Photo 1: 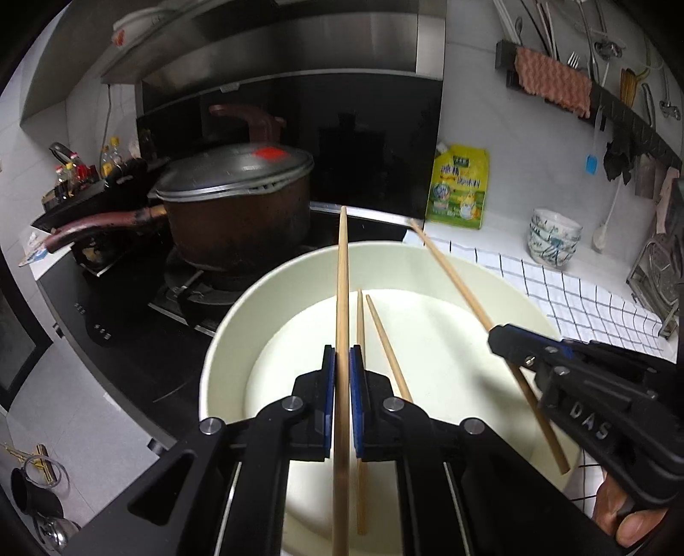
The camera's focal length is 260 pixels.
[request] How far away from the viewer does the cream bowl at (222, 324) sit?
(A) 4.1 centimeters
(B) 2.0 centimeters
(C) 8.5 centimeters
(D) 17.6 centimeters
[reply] D
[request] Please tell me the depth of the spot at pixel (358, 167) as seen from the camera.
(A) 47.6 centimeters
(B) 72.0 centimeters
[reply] A
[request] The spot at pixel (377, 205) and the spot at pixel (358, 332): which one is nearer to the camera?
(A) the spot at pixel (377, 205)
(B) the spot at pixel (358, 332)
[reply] B
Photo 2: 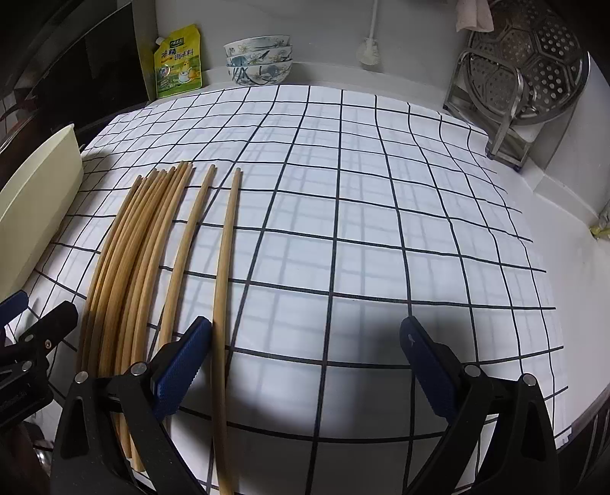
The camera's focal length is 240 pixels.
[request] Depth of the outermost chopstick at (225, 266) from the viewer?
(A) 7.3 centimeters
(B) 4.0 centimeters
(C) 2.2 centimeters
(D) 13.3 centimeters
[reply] D
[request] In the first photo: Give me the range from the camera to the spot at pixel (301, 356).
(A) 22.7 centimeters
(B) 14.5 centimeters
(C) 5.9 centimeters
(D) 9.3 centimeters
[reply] A
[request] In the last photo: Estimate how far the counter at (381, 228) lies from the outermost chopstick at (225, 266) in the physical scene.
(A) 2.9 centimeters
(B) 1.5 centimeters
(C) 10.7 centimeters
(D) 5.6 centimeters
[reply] C
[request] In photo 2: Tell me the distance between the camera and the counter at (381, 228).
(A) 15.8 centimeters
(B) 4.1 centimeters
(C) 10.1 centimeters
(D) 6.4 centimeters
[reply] A
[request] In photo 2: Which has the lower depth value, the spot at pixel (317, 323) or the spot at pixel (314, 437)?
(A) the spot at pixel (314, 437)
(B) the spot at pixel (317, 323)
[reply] A
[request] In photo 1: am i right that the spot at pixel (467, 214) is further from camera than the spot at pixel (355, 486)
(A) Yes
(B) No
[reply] A
